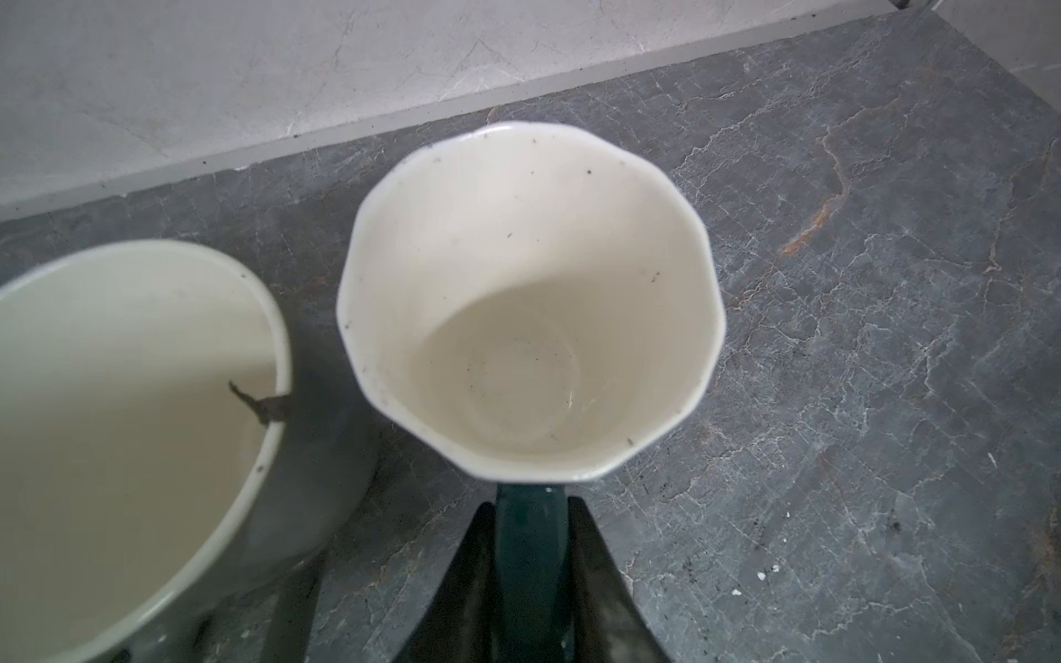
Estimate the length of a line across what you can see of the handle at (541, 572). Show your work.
Physical size: about 1.3 cm
Edges: (496, 574), (568, 572)
Apparent size = sqrt((568 - 496)^2 + (574 - 572)^2) = 72 px
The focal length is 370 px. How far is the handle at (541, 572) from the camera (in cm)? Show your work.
Distance = focal length * physical size / apparent size = 370 * 1.3 / 72 = 6.7 cm
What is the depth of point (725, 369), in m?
0.20
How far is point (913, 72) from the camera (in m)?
0.30
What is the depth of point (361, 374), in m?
0.07
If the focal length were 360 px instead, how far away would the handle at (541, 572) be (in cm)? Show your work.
Distance = focal length * physical size / apparent size = 360 * 1.3 / 72 = 6.5 cm
